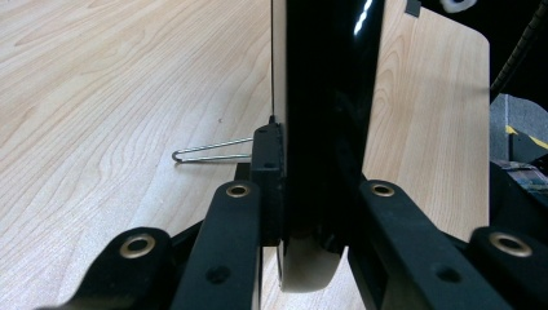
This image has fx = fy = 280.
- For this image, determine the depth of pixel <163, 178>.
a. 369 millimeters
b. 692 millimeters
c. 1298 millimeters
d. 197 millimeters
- d.
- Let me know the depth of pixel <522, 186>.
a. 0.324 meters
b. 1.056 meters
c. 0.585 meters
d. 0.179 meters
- a.
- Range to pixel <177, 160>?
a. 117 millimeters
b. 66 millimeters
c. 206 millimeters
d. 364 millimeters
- c.
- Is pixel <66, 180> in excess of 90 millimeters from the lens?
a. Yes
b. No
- a.
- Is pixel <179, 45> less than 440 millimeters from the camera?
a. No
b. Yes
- b.
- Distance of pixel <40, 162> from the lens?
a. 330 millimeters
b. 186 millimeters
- b.
